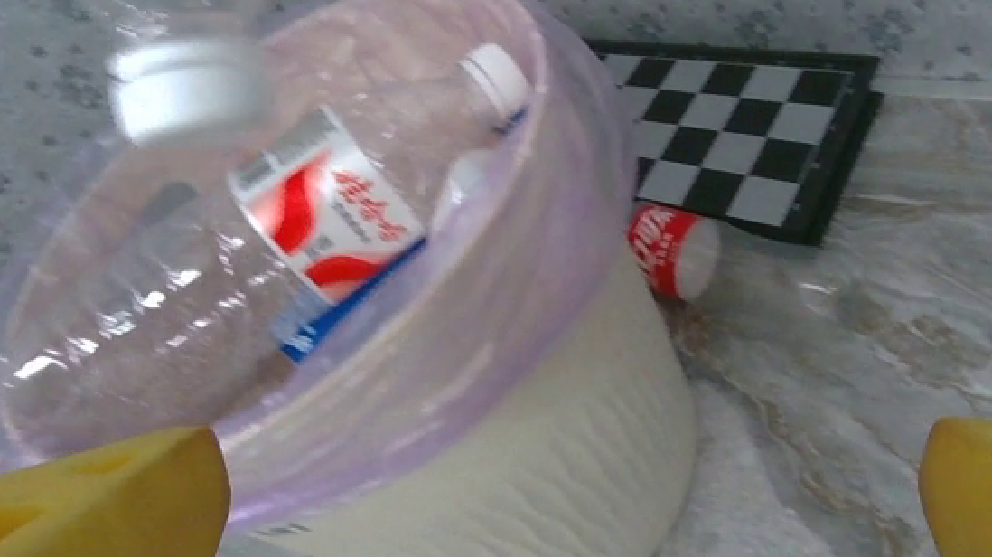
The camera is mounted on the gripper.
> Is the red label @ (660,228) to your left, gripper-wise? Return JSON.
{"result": false}
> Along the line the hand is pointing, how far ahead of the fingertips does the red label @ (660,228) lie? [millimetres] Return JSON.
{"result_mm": 378}
